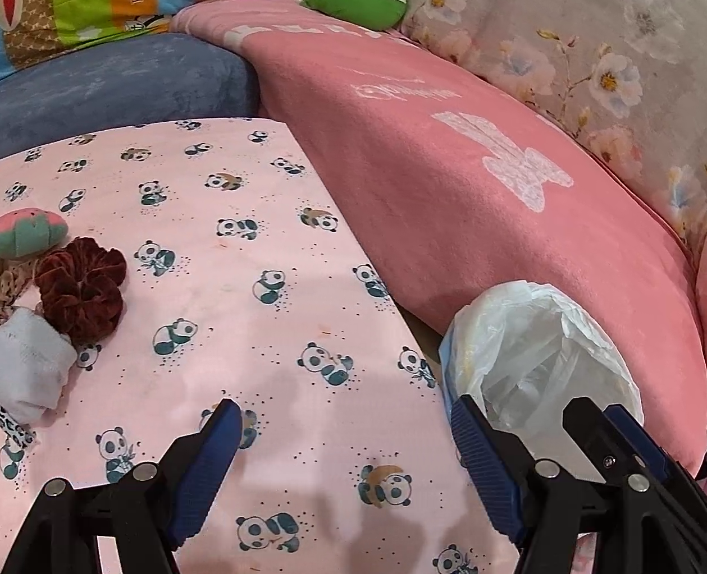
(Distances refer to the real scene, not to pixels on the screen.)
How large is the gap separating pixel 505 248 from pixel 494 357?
0.645ft

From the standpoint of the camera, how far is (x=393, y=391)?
0.230 meters

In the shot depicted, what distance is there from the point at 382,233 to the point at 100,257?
39.4 cm

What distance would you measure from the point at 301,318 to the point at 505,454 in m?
0.184

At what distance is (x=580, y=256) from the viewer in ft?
1.229

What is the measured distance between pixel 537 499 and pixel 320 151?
22.16 inches

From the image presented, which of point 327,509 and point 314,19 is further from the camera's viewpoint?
point 314,19

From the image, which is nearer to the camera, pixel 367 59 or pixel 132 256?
pixel 132 256

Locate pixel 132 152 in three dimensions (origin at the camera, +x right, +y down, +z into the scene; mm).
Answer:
(-240, -153, 304)

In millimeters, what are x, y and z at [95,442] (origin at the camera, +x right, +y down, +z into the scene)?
(-151, 89, 146)

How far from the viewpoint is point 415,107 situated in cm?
46.6

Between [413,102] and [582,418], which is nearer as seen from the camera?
[582,418]

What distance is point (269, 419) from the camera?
0.632ft

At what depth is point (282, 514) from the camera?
16.0 cm

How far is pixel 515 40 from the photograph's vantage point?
0.736 m

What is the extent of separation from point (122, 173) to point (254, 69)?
1.564 ft

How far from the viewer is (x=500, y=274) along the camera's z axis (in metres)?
0.407

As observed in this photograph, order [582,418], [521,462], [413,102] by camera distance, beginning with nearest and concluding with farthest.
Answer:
[521,462] < [582,418] < [413,102]

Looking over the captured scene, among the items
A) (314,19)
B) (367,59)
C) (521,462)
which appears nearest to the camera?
(521,462)

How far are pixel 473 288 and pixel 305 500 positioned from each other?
1.134 feet

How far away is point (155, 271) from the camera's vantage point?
0.229m

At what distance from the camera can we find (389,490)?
0.609 feet

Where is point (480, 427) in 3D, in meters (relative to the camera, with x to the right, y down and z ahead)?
(0.039, 0.042, 0.095)
